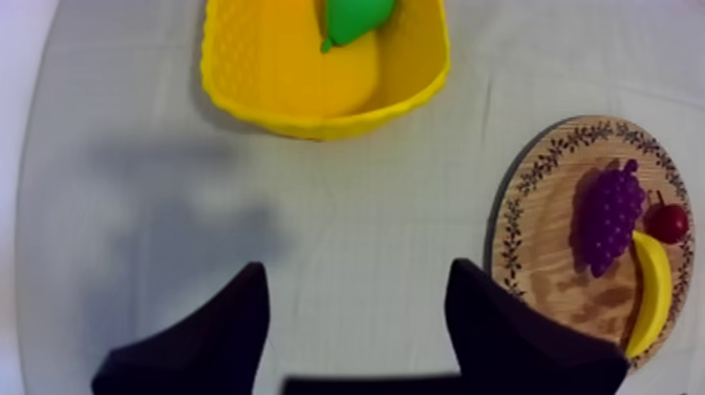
the pear at pixel (358, 16) depth (from camera) ... 37.6 centimeters
point-to-point distance the pear at pixel (358, 16)–pixel (450, 149) ... 16.7 centimeters
depth reading for pixel (515, 173) ... 40.1 centimeters
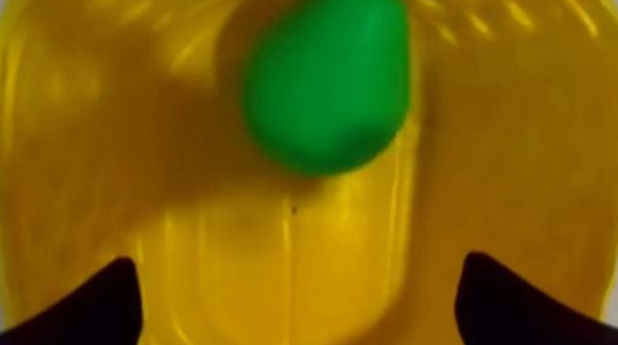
the yellow basket at pixel (60, 134) depth (from camera) ... 13.5 centimeters
point-to-point distance pixel (129, 220)–the yellow basket at pixel (60, 134) ... 6.6 centimeters
depth reading for pixel (589, 146) ... 14.5 centimeters
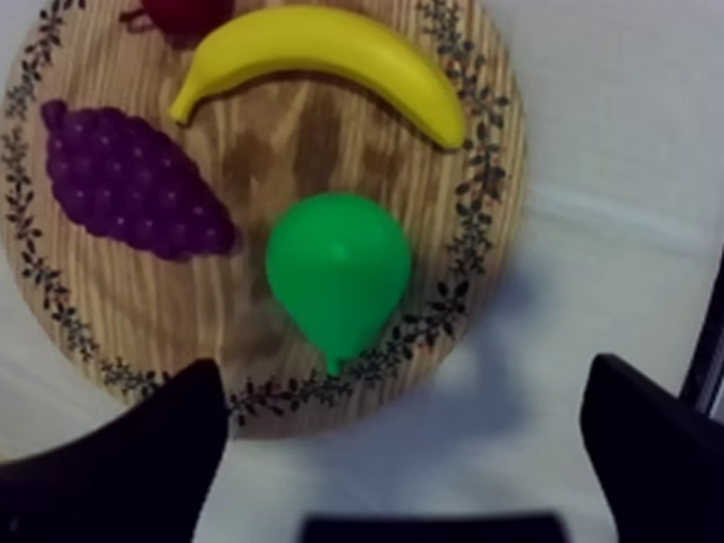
the pear at pixel (338, 272) depth (from camera) ... 26.1 centimeters
point-to-point distance pixel (81, 273)–the pear at pixel (338, 272) ... 17.9 centimeters
depth reading for pixel (363, 217) ... 26.0 centimeters
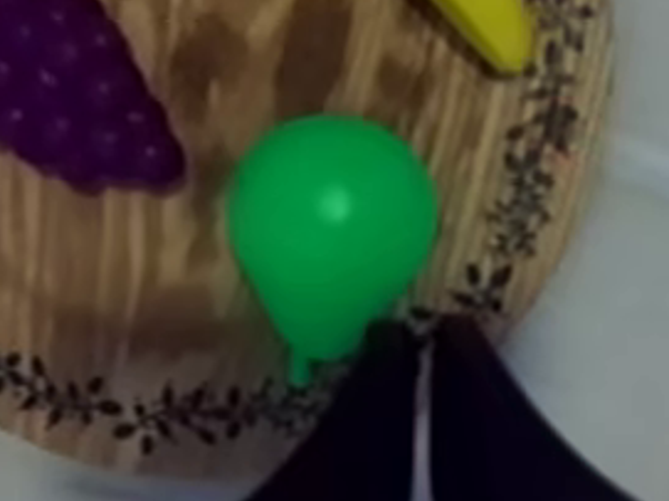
pixel (124, 331) depth (from camera) ... 37.1 centimeters
point-to-point distance pixel (119, 206)–the pear at pixel (332, 220) ... 10.4 centimeters
depth reading for the pear at pixel (332, 220) ... 31.1 centimeters
